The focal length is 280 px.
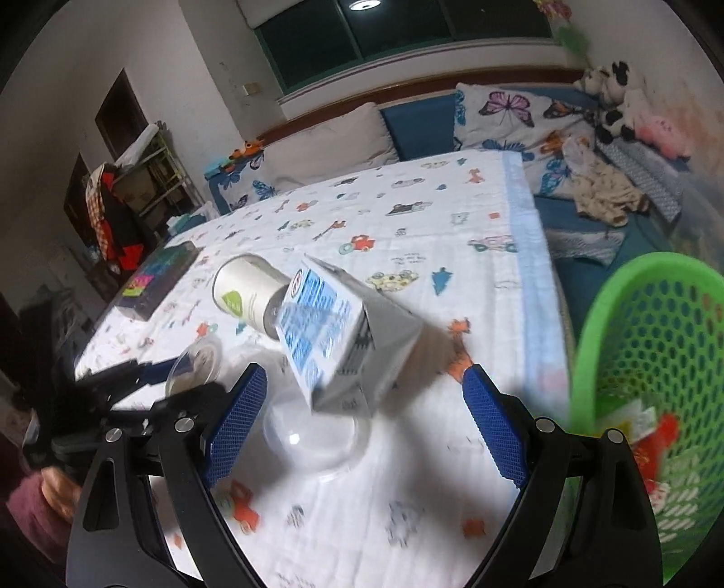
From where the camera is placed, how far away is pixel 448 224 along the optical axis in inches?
11.54

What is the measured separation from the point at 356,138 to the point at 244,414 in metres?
1.167

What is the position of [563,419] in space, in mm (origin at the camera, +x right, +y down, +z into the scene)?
(113, 72, 116)

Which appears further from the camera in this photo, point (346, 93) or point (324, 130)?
point (346, 93)

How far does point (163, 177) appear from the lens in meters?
1.693

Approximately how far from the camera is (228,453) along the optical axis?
0.237ft

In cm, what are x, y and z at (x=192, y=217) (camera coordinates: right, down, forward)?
(-115.9, -50.0, 157.9)

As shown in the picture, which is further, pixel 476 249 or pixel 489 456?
pixel 476 249

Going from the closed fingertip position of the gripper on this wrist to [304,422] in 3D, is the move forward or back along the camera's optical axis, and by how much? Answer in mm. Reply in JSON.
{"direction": "forward", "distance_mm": 51}

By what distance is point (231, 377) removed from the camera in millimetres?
236

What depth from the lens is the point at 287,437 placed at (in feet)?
0.574

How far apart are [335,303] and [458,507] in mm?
131

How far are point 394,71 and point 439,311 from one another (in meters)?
1.878

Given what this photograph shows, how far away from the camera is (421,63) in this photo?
4.291ft

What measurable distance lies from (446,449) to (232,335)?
24.7 cm

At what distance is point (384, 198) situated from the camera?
1.298ft

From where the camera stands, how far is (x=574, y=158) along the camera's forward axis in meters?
0.670

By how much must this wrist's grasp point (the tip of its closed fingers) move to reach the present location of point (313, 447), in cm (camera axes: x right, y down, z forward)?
(-3.5, 6.8, 3.6)

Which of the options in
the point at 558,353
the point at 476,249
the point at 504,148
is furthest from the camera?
the point at 504,148

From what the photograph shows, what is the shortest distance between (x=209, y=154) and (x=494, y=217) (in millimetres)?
1955

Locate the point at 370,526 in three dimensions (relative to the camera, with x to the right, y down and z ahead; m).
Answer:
(0.004, 0.132, 0.115)

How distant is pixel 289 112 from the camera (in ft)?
5.848

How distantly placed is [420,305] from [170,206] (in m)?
2.441

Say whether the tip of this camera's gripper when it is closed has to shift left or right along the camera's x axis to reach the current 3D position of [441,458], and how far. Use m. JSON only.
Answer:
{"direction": "right", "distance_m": 0.043}

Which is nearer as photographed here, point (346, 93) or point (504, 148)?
point (504, 148)

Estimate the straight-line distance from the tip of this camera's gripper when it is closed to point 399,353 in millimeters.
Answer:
23

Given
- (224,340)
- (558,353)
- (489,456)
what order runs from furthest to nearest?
(224,340) > (558,353) > (489,456)
